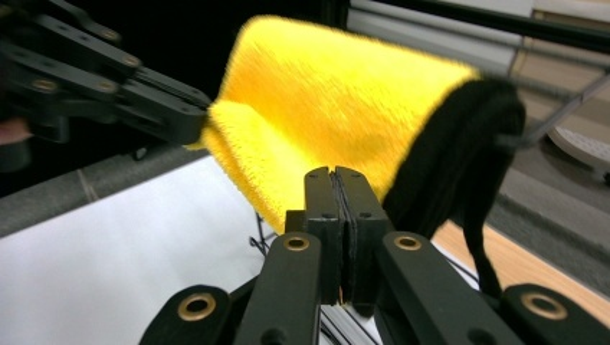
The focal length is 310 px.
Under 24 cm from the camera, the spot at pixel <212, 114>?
Yep.

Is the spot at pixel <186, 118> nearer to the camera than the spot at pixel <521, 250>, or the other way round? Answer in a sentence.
The spot at pixel <186, 118> is the nearer one.

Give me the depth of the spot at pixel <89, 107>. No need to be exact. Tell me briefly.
Roughly 15 cm from the viewpoint.

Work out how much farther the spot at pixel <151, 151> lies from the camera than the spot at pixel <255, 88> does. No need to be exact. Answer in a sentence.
My estimate is 141 cm.

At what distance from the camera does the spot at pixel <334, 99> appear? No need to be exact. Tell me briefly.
Roughly 11 cm from the viewpoint.

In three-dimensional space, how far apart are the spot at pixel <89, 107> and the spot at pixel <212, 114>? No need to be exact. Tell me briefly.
6 cm

